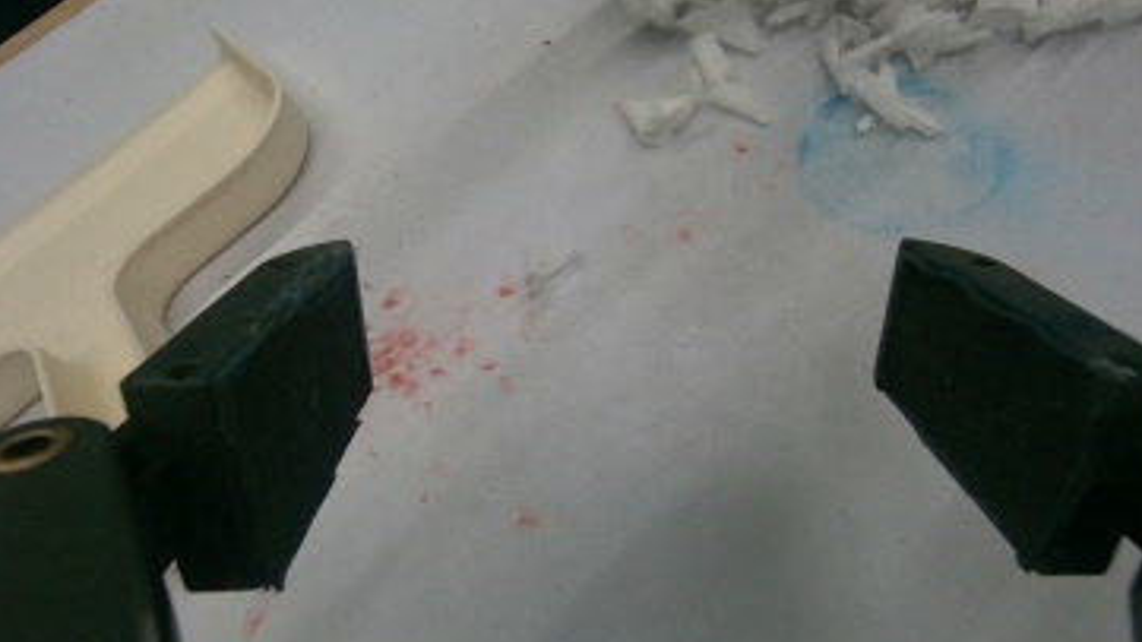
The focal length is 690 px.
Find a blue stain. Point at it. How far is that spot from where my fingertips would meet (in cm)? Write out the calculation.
Where the fingertips would meet: pixel (619, 296), depth ≈ 10.8 cm
Blue stain: pixel (896, 185), depth ≈ 15.6 cm
Forward = object depth - fingertip depth = 15.6 - 10.8 = 4.8 cm
Right of the fingertips ≈ 6.6 cm
Down from the fingertips ≈ -2.8 cm
Straight-line distance = sqrt(forward^2 + right^2 + down^2) = sqrt(4.8^2 + 6.6^2 + (-2.8)^2) = 8.6 cm
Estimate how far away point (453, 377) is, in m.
0.162
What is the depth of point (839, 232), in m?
0.154
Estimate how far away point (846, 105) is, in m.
0.172
